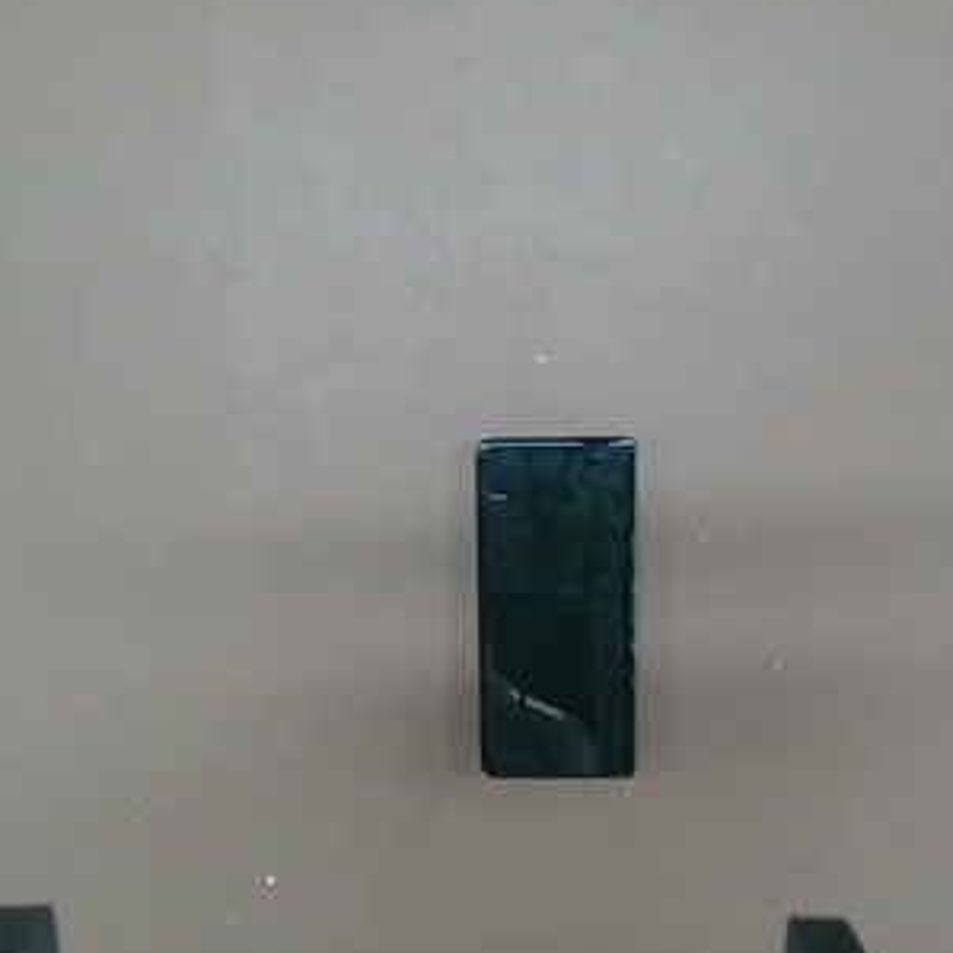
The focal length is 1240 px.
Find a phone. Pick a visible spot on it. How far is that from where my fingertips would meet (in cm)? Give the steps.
Where the fingertips would meet: pixel (433, 944), depth: about 16.4 cm
Phone: pixel (552, 492), depth: about 55.1 cm
Forward = object depth - fingertip depth = 55.1 - 16.4 = 38.7 cm
Right of the fingertips: about 2.8 cm
Down from the fingertips: about -6.1 cm
Distance = sqrt(forward^2 + right^2 + down^2) = sqrt(38.7^2 + 2.8^2 + (-6.1)^2) = 39.3 cm
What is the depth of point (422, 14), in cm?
53.4
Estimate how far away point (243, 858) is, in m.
0.585
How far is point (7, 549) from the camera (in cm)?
56.7
